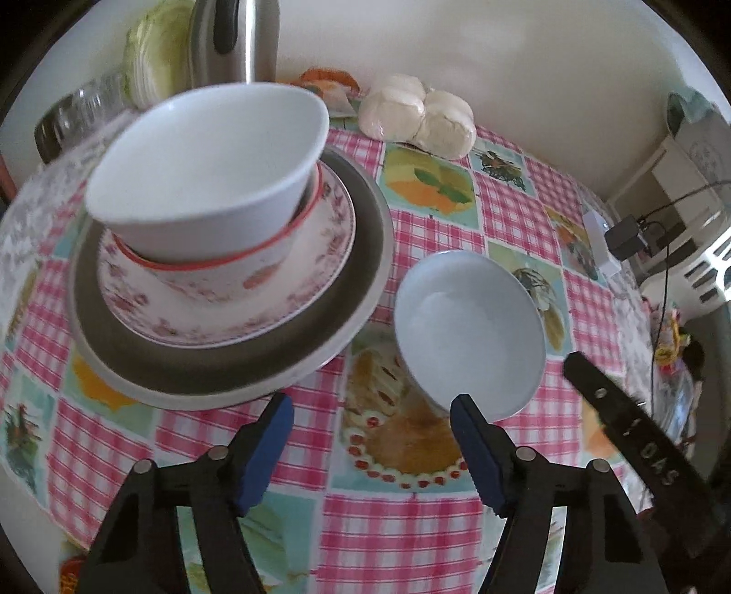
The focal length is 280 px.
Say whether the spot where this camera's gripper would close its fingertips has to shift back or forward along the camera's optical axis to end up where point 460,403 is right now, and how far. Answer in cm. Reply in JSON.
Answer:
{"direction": "back", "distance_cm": 3.1}

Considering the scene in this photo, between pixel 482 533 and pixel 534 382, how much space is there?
5.04 inches

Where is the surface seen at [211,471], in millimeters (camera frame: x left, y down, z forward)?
(46, 44, 64)

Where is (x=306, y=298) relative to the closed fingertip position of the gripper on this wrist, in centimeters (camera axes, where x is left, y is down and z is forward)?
(3.3, -4.7, 1.4)

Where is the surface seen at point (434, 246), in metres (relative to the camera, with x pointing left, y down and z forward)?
(-0.060, -0.070, 0.250)

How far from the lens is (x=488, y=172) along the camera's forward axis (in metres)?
0.329

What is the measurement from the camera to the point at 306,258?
0.587 feet

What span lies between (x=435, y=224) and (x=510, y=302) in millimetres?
116

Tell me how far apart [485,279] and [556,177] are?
0.398m

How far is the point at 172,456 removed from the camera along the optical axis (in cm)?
13.9

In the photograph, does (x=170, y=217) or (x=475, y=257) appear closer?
(x=170, y=217)

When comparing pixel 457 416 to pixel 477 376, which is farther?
pixel 477 376

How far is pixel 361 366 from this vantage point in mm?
194

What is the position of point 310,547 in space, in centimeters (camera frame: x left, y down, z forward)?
(3.9, 14.7, 13.7)

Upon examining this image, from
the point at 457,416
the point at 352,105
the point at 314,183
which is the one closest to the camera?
the point at 457,416

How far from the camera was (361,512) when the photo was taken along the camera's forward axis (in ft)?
0.512

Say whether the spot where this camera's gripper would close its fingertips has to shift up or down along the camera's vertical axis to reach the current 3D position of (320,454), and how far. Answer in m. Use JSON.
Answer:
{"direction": "down", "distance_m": 0.051}

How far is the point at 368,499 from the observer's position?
0.527 ft

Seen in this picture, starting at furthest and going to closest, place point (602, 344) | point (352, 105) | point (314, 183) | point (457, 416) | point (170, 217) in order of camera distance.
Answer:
point (352, 105) → point (602, 344) → point (314, 183) → point (457, 416) → point (170, 217)

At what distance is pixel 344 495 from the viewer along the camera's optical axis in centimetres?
15.9

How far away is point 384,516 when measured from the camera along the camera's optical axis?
0.157m

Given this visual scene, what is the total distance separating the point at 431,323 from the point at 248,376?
0.123 meters

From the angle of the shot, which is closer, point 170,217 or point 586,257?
point 170,217

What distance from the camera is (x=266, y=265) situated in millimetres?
127

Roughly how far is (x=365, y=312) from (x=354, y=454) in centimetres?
9.6

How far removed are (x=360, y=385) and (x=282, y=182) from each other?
0.144 m

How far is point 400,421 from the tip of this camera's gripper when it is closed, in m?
0.069
